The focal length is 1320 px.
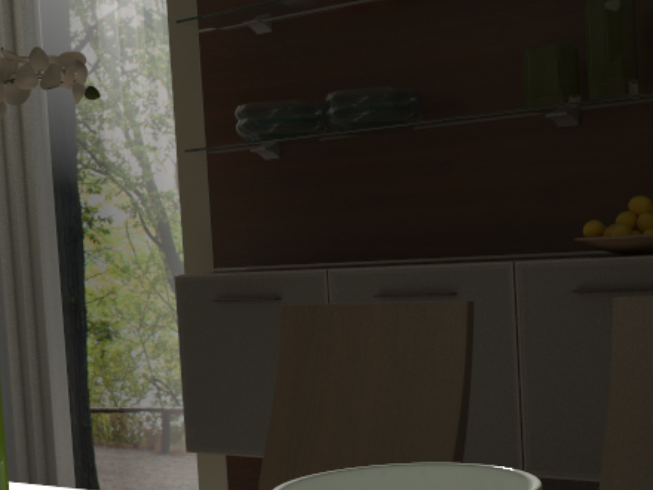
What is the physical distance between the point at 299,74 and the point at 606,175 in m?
1.13

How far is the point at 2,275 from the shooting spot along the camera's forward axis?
17.4 ft

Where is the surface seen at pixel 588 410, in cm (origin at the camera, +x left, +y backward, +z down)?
(-66, -331, 42)

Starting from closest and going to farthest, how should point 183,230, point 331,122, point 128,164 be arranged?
point 331,122, point 183,230, point 128,164

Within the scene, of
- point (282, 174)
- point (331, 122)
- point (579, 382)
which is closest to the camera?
point (579, 382)

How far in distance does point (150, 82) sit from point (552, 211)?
181 centimetres

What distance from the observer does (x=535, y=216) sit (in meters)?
3.77

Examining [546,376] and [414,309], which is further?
[546,376]

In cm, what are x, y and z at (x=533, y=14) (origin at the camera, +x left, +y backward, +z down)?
(-58, -376, -65)

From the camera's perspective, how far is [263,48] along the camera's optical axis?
14.3 feet

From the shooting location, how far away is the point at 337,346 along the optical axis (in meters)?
2.05

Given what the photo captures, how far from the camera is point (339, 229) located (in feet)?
13.8

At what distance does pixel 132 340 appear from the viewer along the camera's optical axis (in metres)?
5.03

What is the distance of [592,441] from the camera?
3.31m

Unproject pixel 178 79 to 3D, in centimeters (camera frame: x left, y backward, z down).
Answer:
(52, -466, -58)

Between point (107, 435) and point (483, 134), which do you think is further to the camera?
point (107, 435)

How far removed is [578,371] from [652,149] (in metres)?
0.66

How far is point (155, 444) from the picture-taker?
4982mm

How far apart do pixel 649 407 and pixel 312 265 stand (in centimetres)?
260

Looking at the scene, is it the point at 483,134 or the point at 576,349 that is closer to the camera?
the point at 576,349

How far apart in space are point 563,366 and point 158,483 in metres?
2.14

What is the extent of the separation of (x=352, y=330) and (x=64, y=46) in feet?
11.3

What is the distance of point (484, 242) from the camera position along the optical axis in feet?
12.7
